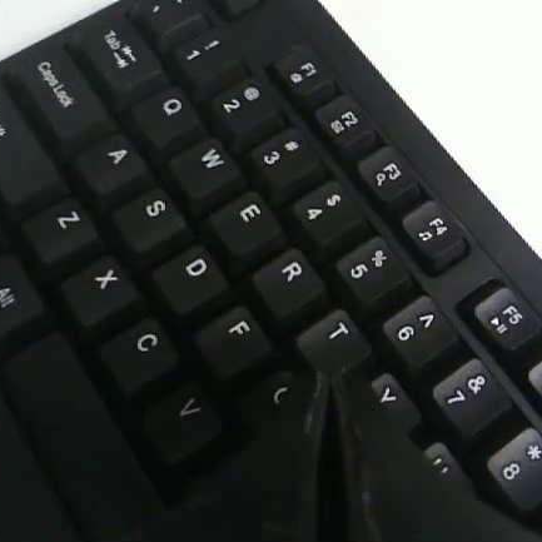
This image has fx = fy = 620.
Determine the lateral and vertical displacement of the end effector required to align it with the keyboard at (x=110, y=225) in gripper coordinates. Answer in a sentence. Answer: It's 0.053m left and 0.031m up in the gripper's frame.
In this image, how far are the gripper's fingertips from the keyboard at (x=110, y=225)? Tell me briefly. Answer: Looks like 0.079m.
